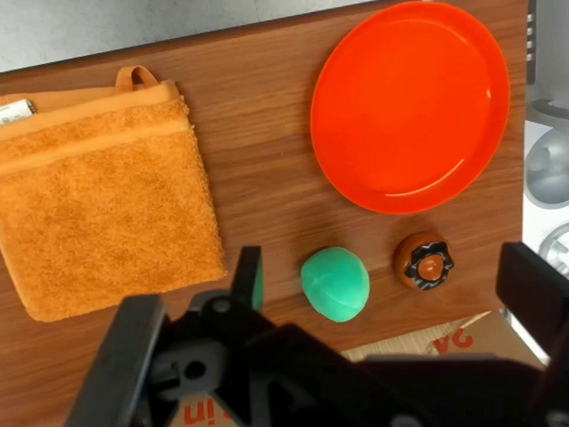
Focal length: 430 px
What's nearer the camera in this picture, the small brown doughnut-like toy at pixel [423, 261] or the folded orange towel at pixel [102, 208]?
Answer: That's the folded orange towel.
Please tell me the depth of the spot at pixel [495, 128] as seen from the camera.
Answer: I'd estimate 406 millimeters.
I want to know how far the green plush toy at pixel [335, 285] is from the camera.
Answer: That's 391 millimeters.
Which is further off, the spot at pixel [98, 19] or the orange plate at pixel [408, 107]?
Answer: The spot at pixel [98, 19] is further.
Work out how far the spot at pixel [244, 231] is from the camera's viewpoint.
Answer: It's about 418 millimeters away.
In terms of depth, which comes first from the camera: the spot at pixel [218, 44] or the spot at pixel [529, 235]?
Answer: The spot at pixel [218, 44], by the look of it.
What distance is the spot at pixel [323, 19] from the camera at?
Answer: Somewhere near 360 millimeters.
What's the distance from my viewpoint to the spot at pixel [256, 127]?
Answer: Estimated at 383 millimeters.
